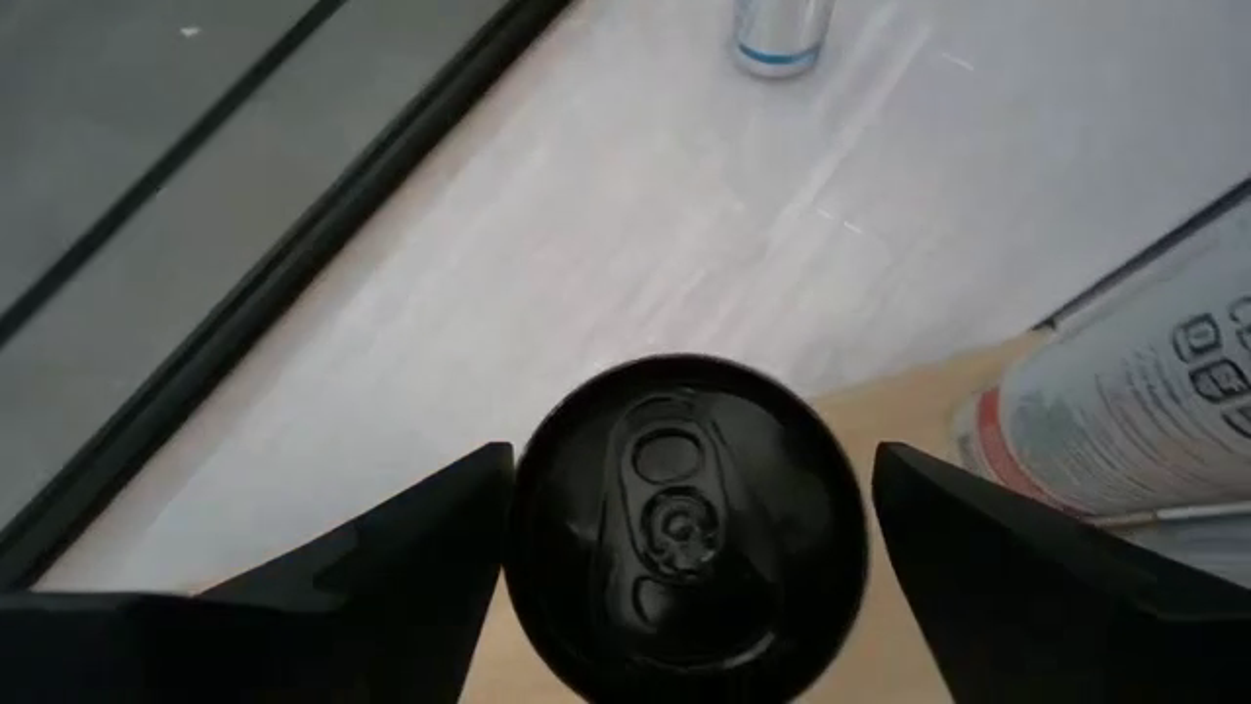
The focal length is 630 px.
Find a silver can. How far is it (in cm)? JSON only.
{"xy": [763, 47], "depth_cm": 33.6}
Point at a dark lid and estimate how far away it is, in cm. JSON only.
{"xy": [689, 556], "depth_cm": 9.3}
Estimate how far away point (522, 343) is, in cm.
31.7
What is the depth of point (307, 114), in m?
1.411
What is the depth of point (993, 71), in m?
0.341
